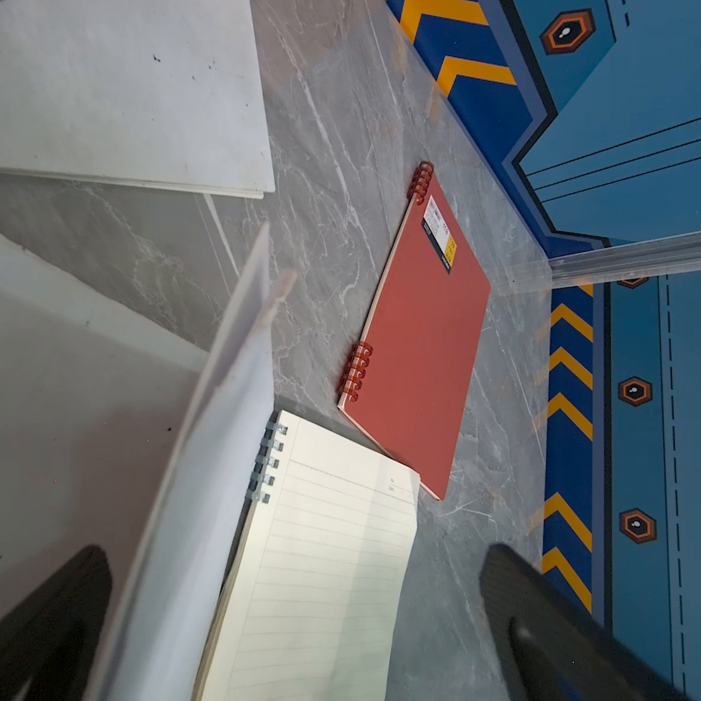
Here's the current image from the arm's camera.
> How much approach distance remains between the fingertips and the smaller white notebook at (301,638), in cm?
8.5 cm ahead.
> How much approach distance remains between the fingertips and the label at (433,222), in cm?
34.3 cm ahead.
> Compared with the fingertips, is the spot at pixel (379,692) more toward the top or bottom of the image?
The spot at pixel (379,692) is nearer the bottom of the image than the fingertips.
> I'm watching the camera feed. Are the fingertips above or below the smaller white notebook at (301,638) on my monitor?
The fingertips appear above the smaller white notebook at (301,638) in the image.
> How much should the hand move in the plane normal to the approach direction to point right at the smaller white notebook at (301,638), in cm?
Move the gripper 0.2 cm to the right and 18.7 cm down.
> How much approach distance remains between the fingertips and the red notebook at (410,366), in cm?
25.1 cm ahead.
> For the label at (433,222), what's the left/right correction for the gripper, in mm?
Best guess: 137 mm to the right.
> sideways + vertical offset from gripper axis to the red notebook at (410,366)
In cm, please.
To center the red notebook at (410,366) on the tool axis, the gripper moves 10.3 cm to the right and 9.1 cm down.
